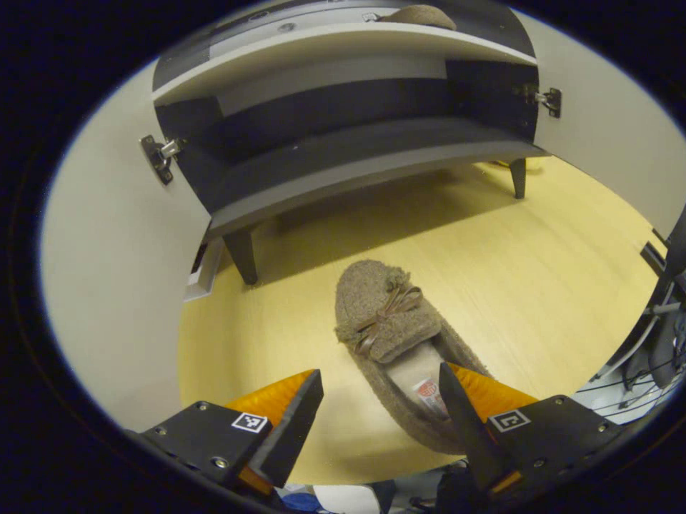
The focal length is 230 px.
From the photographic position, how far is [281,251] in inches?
11.88

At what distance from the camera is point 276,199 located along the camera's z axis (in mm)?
194

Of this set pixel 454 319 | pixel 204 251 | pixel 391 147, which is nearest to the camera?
pixel 454 319

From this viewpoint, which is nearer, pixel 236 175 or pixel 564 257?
pixel 564 257

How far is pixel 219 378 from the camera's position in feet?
0.620

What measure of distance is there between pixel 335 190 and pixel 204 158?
201 millimetres

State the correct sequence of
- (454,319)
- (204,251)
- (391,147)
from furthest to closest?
1. (204,251)
2. (391,147)
3. (454,319)

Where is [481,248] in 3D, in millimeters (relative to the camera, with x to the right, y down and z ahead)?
(158, -12, 228)

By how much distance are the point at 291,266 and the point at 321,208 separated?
4.91 inches

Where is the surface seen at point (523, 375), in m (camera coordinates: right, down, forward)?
(0.144, 0.114, 0.119)

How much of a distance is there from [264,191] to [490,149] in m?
0.257

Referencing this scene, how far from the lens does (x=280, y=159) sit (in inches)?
11.04

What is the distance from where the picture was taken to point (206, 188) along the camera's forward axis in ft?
0.769

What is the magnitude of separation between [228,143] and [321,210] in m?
0.226

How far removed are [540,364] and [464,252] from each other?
16.2 cm

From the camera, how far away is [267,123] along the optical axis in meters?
0.320

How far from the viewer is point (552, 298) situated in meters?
0.153

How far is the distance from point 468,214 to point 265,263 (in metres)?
0.285

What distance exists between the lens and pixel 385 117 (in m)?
0.350

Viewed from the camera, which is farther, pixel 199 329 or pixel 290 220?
pixel 290 220

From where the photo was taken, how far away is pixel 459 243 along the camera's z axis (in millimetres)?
242

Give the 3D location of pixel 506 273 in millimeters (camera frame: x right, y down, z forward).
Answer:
(171, 20, 195)

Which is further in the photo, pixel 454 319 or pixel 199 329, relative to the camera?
pixel 199 329
